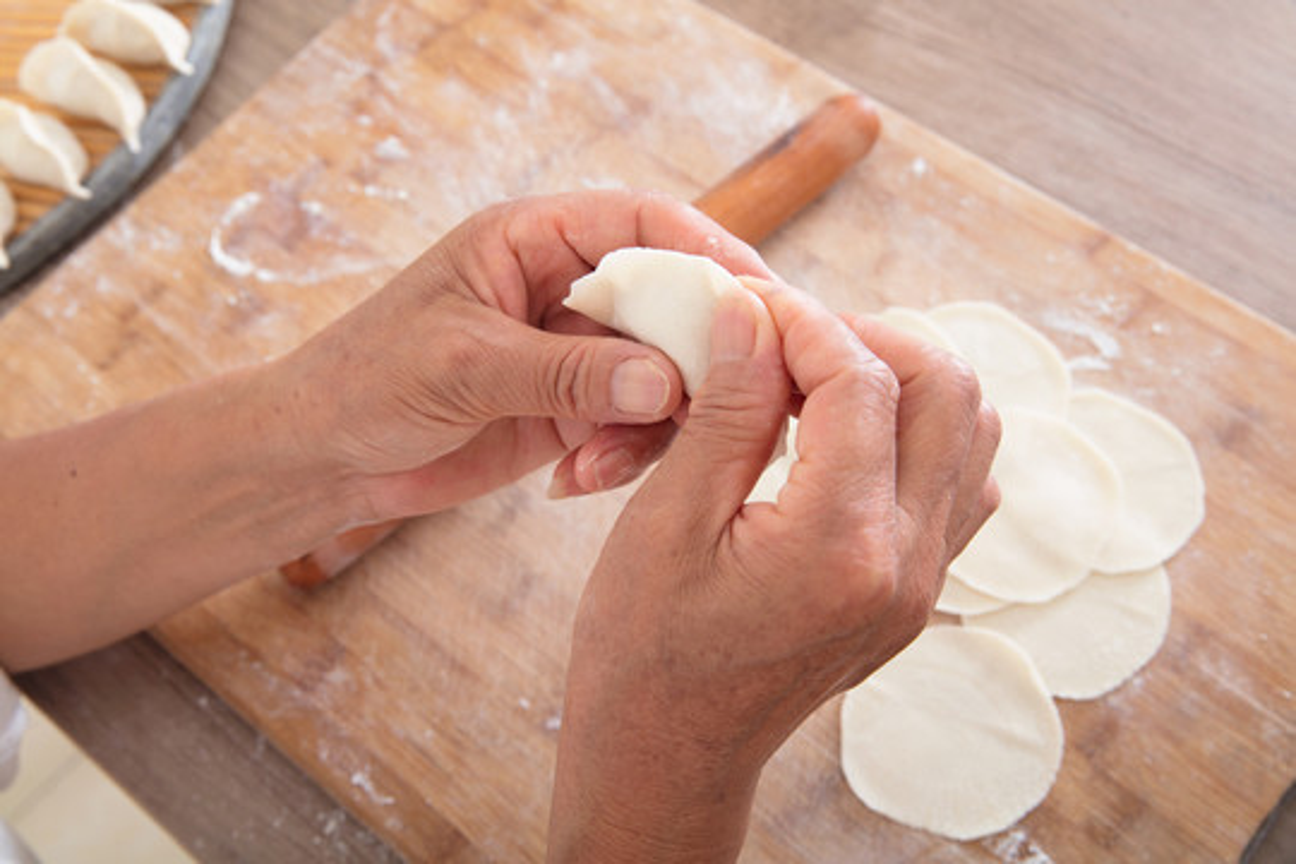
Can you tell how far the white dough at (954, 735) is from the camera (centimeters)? 55.2
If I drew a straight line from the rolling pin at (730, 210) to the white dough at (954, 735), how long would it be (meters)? 0.221
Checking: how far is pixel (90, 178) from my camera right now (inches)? 26.9
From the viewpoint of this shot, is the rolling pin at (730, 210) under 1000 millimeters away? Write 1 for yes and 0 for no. 1
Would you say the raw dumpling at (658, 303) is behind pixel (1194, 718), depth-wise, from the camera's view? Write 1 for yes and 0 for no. 0
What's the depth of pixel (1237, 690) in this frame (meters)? 0.557
